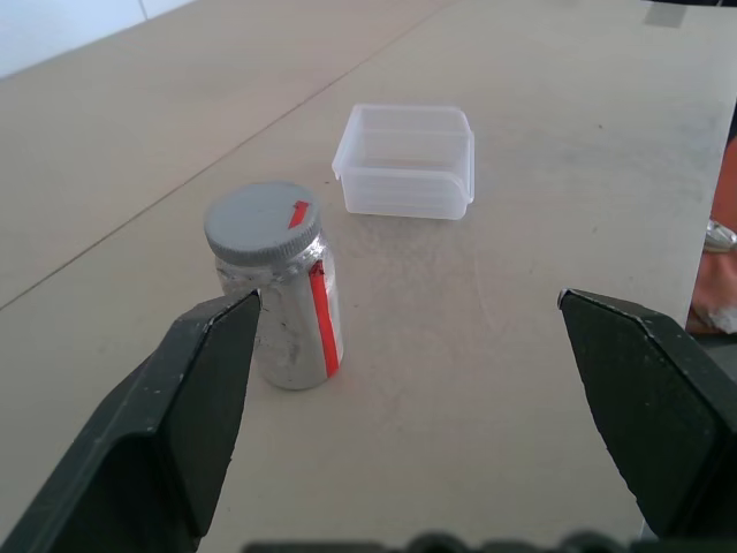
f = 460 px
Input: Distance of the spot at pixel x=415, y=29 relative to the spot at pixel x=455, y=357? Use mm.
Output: ~535 mm
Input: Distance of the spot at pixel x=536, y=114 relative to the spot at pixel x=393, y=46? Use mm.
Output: ~234 mm
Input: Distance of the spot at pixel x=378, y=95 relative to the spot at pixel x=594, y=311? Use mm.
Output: ~446 mm
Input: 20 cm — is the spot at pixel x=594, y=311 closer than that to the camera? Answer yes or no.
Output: yes
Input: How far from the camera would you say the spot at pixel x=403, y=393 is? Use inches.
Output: ~9.5 in
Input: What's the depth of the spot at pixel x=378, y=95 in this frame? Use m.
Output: ~0.485 m
